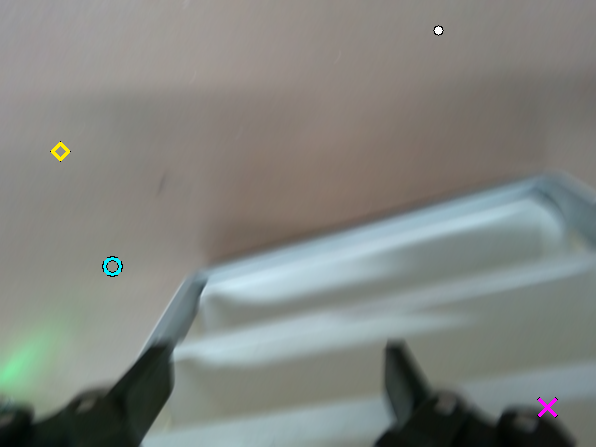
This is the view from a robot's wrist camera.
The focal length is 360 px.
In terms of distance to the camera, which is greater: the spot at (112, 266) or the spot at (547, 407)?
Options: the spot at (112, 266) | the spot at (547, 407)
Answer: the spot at (112, 266)
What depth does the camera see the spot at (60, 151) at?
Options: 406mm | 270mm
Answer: 270mm
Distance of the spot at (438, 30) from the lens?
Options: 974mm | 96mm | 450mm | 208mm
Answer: 208mm
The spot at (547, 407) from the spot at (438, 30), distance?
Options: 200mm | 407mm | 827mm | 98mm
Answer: 200mm
